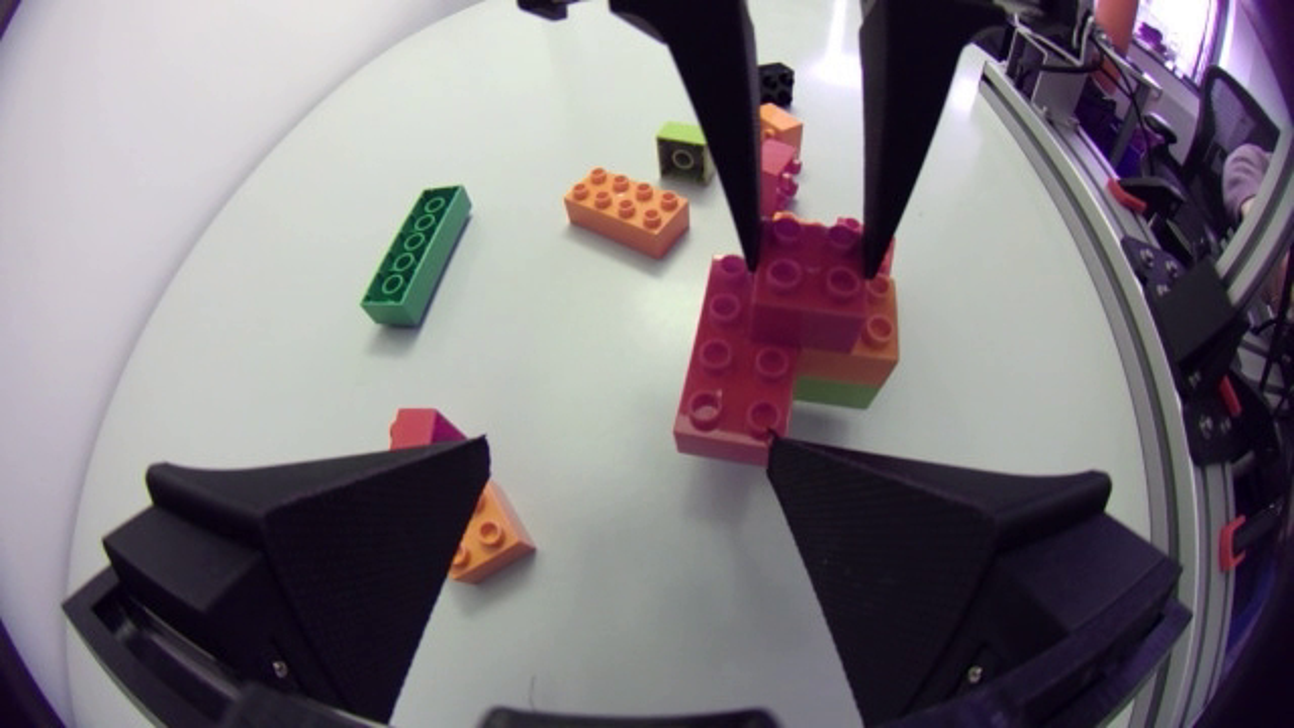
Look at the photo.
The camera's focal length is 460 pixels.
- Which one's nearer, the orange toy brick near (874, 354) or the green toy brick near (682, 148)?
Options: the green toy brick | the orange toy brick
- the orange toy brick
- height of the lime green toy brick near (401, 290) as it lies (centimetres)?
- 2.3 centimeters
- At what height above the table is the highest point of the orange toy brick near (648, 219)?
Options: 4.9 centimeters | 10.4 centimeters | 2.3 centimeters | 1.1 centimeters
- 2.3 centimeters
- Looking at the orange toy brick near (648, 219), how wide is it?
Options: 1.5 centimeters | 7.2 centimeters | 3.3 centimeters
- 3.3 centimeters
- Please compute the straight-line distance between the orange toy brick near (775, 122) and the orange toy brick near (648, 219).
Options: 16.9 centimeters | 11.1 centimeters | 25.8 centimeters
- 11.1 centimeters
